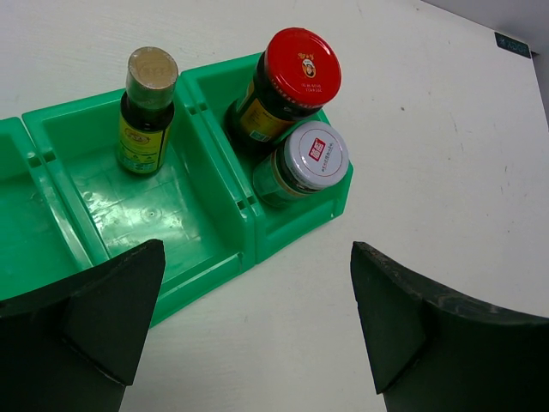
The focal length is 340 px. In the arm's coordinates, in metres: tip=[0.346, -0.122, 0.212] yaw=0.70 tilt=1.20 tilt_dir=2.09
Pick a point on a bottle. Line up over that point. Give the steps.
Bottle: at (147, 111)
Spot straight below the gripper: (181, 275)
Gap right in the image ~ -0.048 m
Gap up in the image ~ 0.093 m
Image right, in the arm's axes = (cos(yaw), sin(yaw)) = (cos(0.70), sin(0.70)) = (0.765, 0.644)
Image up, in the arm's axes = (-sin(yaw), cos(yaw)) = (-0.644, 0.765)
Move = gap right * image right + gap up * image up = -0.048 * (0.765, 0.644) + 0.093 * (-0.644, 0.765) = (-0.097, 0.040) m
New position = tip + move = (0.346, -0.122) + (-0.097, 0.040) = (0.249, -0.082) m
Length of the move = sqrt((-0.097)**2 + 0.040**2) = 0.105 m
Lined up to begin with (within 0.02 m)? 0.105 >= 0.02, so no
